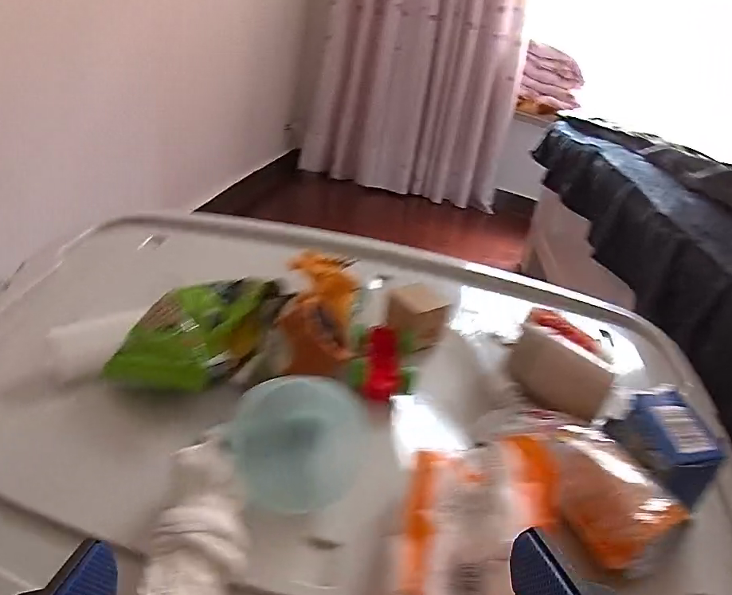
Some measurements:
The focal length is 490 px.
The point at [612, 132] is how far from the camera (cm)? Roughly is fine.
~99 cm

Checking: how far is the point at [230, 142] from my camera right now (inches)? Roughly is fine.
~56 in

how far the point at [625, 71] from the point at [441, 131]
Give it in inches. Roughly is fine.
~39 in

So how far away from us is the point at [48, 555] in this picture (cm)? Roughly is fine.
~16 cm

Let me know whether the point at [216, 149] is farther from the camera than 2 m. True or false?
false

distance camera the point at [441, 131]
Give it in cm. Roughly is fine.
~189 cm

